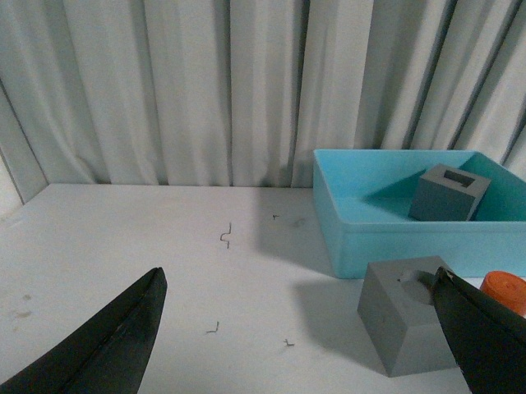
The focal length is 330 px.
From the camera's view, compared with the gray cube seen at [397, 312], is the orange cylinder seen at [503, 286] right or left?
Right
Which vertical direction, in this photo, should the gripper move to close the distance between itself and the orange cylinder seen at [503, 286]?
Down
